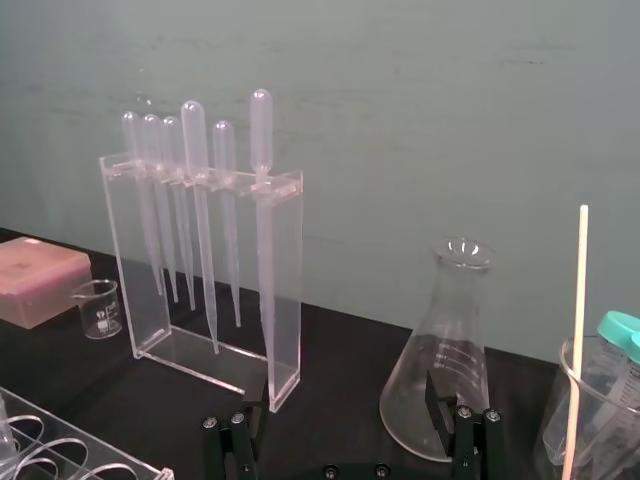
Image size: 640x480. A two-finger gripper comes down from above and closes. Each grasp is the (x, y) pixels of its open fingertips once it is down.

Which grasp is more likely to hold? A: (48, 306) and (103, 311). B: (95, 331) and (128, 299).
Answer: B

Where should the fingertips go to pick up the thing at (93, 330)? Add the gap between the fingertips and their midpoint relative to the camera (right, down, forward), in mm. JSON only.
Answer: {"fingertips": [[75, 308], [133, 312]], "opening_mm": 63, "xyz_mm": [-230, 67, 410]}

